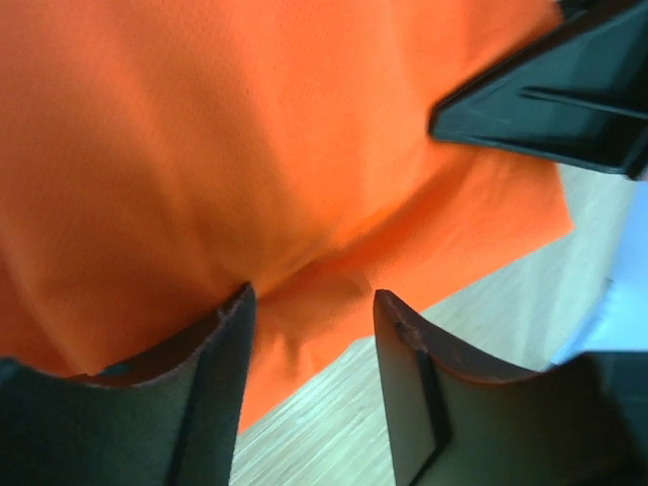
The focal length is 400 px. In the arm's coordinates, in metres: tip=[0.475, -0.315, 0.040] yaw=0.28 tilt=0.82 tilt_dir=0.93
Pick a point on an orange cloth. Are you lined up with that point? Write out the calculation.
Orange cloth: pixel (198, 147)
Going straight down, the gripper lands at: (285, 275)
Error right in the picture ≈ -0.033 m
Error up in the picture ≈ 0.055 m
Picture right, in the arm's axes = (cos(yaw), sin(yaw)) = (cos(0.28), sin(0.28)) = (0.961, 0.276)
Picture up, in the arm's axes = (-sin(yaw), cos(yaw)) = (-0.276, 0.961)
Move = error right · picture right + error up · picture up = -0.033 · (0.961, 0.276) + 0.055 · (-0.276, 0.961) = (-0.047, 0.044) m
Target = tip + move = (0.475, -0.315) + (-0.047, 0.044) = (0.428, -0.271) m
Length of the move = √((-0.047)² + 0.044²) = 0.064 m
Lined up (within 0.02 m)? 0.064 ≥ 0.02, so no
